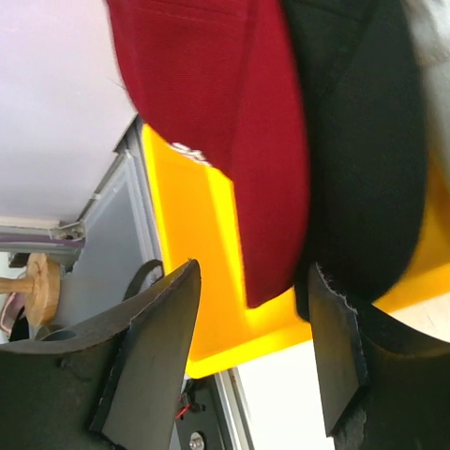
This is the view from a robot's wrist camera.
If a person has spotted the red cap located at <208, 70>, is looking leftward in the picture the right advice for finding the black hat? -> no
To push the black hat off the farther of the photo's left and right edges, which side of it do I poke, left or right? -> right
